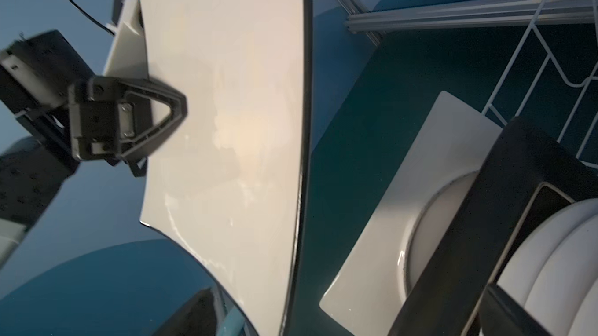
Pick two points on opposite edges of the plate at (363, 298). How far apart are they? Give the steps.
Real size ~ 21.4 cm
Edge pixels: (348, 329), (470, 106)
Apparent size = sqrt((470 - 348)**2 + (329 - 106)**2) = 254 px
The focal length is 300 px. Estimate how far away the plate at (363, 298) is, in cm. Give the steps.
Depth = focal length * real size / apparent size = 300 * 21.4 / 254 = 25.3 cm
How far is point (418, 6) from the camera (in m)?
0.676
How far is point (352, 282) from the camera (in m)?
0.250
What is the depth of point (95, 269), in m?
0.645
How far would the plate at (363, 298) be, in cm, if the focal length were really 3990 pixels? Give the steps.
Depth = focal length * real size / apparent size = 3990 * 21.4 / 254 = 336.2 cm
